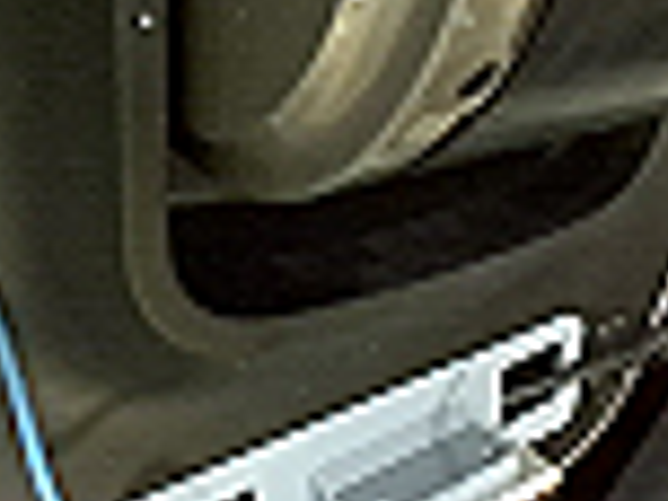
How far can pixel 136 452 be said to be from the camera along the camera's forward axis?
0.20m

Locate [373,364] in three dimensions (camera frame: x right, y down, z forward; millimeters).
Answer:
(12, 37, 257)

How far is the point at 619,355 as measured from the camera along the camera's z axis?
0.34 meters

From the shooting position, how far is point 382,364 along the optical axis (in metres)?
0.26

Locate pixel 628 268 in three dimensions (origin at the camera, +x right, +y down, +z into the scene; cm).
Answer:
(12.4, 0.8, 34.7)

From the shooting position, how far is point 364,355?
253 mm

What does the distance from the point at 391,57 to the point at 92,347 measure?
0.10 metres

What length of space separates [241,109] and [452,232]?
126mm

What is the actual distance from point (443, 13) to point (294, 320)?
10.0 cm

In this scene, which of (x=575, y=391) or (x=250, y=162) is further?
(x=575, y=391)

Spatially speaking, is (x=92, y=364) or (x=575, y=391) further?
(x=575, y=391)

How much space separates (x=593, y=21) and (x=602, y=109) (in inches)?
1.50

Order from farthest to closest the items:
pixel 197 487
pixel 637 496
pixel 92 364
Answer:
pixel 637 496, pixel 197 487, pixel 92 364

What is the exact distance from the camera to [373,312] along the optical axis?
0.701 feet

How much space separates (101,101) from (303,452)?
0.14 metres

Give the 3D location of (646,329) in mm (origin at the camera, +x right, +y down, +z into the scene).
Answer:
(139, 36, 367)

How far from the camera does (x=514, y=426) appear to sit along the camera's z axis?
321 millimetres

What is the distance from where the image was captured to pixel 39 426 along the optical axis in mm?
182

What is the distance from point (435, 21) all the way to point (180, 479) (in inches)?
6.04

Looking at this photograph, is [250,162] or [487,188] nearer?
[250,162]

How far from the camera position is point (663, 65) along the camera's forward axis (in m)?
0.17

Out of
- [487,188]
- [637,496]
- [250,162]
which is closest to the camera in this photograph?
[250,162]

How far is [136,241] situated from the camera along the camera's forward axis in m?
0.16
